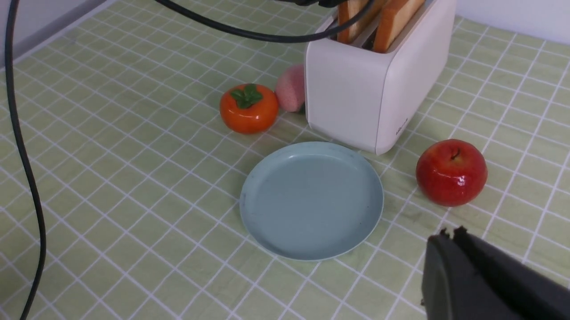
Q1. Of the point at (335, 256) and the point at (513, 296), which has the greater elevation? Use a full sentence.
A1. The one that's higher is the point at (513, 296).

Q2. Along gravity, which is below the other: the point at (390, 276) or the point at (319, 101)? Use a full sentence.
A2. Of the point at (390, 276) and the point at (319, 101), the point at (390, 276) is lower.

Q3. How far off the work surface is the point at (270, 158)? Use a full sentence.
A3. Relative to the work surface, the height of the point at (270, 158) is 1.9 centimeters.

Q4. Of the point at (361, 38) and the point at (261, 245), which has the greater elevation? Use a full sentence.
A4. The one that's higher is the point at (361, 38).

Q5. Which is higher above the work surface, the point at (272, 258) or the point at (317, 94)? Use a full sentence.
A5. Of the point at (272, 258) and the point at (317, 94), the point at (317, 94) is higher.

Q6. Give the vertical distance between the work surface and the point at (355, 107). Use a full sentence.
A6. The point at (355, 107) is 10.1 centimeters above the work surface.

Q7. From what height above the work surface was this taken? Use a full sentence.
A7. The camera is 45.2 centimeters above the work surface.

